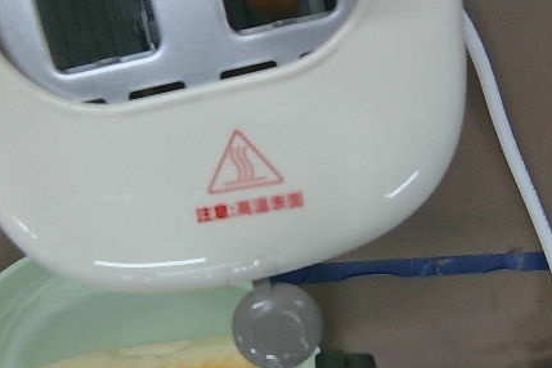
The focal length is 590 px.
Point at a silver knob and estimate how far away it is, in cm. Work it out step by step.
Pixel: (274, 331)
Endpoints: (231, 317), (322, 336)
Size in the image = √((322 − 231)² + (336 − 317)²) = 93 px
True size ≈ 2.5 cm
Depth = focal length × true size / size in the image = 590 × 2.5 / 93 = 15.9 cm
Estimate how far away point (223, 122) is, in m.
0.139
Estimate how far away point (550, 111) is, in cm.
29.3
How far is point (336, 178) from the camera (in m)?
0.141
